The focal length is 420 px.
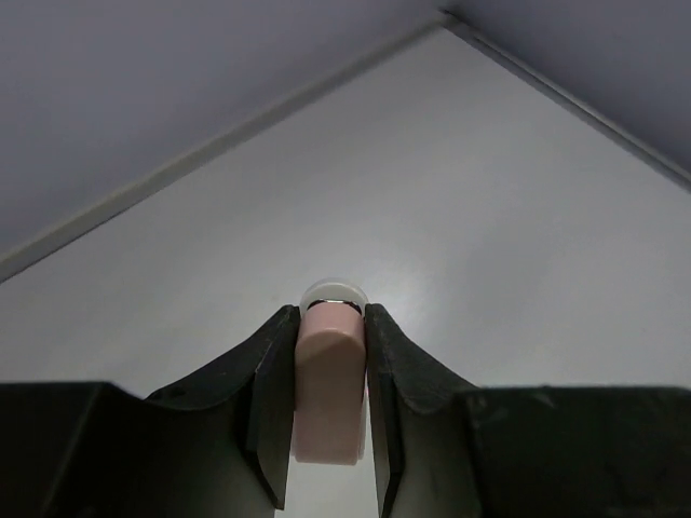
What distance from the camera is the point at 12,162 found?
398 millimetres

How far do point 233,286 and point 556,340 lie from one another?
0.324m

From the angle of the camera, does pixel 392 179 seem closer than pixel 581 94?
Yes

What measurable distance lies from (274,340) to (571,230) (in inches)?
17.87

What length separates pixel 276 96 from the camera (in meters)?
0.562

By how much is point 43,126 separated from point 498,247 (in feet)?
1.532

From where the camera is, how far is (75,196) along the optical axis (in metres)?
0.469

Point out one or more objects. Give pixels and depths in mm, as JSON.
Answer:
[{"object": "pink eraser", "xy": [329, 378], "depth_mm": 125}]

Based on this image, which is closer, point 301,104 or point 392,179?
point 392,179

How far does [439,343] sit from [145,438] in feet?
1.255

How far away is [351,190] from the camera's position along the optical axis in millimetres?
486

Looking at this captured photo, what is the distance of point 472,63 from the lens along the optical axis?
593mm

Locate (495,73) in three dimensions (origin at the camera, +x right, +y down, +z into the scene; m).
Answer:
(0.204, -0.267, 0.585)

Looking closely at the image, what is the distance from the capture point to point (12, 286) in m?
0.424

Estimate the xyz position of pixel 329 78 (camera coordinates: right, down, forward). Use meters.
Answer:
(-0.026, -0.257, 0.579)

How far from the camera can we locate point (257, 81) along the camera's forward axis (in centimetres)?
52.7

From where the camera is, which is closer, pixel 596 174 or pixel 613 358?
pixel 613 358

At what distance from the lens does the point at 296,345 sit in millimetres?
121
